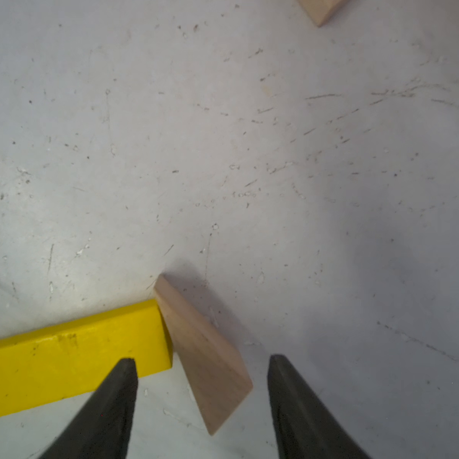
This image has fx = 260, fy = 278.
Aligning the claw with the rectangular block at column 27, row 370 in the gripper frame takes 8 centimeters left and 2 centimeters down.
